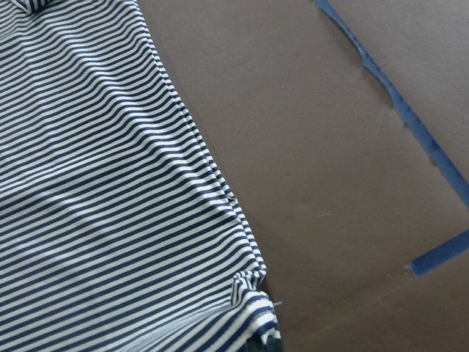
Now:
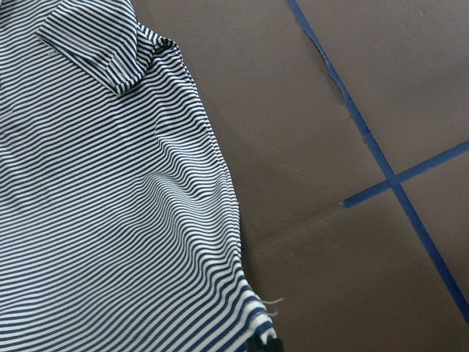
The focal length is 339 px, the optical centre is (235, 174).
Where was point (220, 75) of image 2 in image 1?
[202, 74]
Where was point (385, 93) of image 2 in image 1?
[455, 89]
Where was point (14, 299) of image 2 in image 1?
out of view
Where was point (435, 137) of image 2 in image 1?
out of view
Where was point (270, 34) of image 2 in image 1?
[273, 17]
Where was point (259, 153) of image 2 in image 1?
[266, 188]
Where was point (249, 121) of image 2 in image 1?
[247, 139]
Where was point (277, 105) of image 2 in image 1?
[289, 114]
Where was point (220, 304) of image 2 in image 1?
out of view
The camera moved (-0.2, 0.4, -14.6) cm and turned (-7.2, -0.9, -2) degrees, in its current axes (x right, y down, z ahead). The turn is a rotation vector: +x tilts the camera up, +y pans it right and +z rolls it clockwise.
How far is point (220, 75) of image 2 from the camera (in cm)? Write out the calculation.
In image 1: (202, 74)
Lens distortion: small
Corrected for the turn = (202, 74) rotated by (7.2, 0.9, 2) degrees = (210, 25)
Shift in y = 25 - 75 = -50 px
Pixels from centre = 25 - 174 = -149 px
Depth = (focal length × move down - pixels from centre × move ahead) / shift = (339 × 0.4 - (-149) × (-14.6)) / (-50) = (135.6 - 2175.4) / (-50) = -2039.8 / (-50) = 40.8 cm
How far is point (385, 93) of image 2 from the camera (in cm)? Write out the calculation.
In image 1: (455, 89)
Lens distortion: small
Corrected for the turn = (455, 89) rotated by (7.2, 0.9, 2) degrees = (475, 49)
Shift in x = 475 - 385 = 90 px
Pixels from centre = 475 - 235 = 240 px
Depth = (focal length × move right - pixels from centre × move ahead) / shift = (339 × (-0.2) - 240 × (-14.6)) / 90 = (-67.8 - (-3504)) / 90 = 3436.2 / 90 = 38.2 cm
